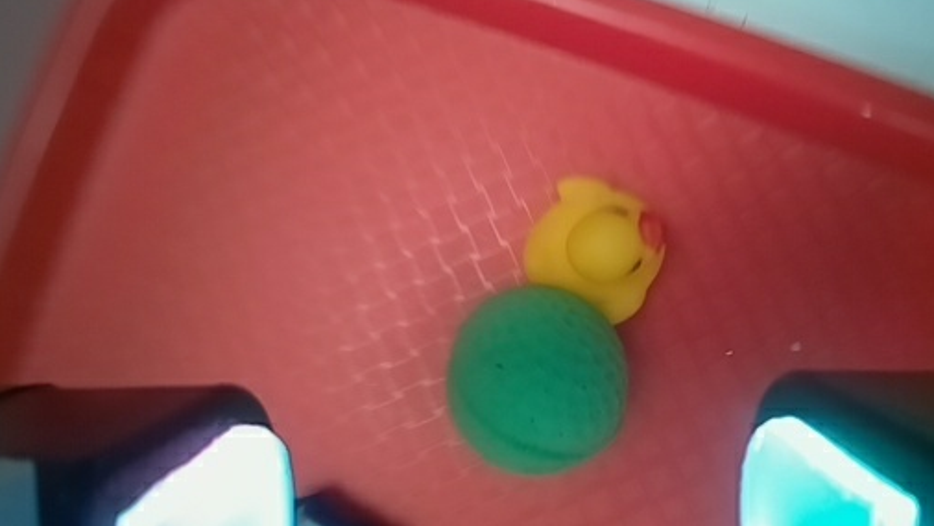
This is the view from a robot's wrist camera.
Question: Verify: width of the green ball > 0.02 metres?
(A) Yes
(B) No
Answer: A

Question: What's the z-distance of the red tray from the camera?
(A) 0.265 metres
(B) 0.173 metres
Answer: B

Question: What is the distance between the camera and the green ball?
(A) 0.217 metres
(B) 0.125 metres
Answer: B

